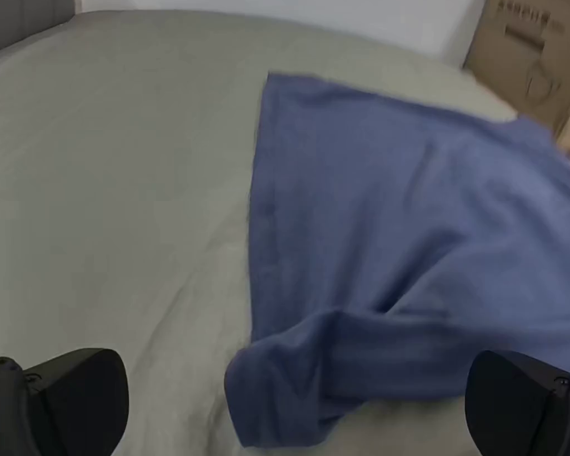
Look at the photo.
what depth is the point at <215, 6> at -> 893 mm
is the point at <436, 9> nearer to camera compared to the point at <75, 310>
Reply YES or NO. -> NO
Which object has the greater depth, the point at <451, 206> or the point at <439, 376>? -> the point at <451, 206>
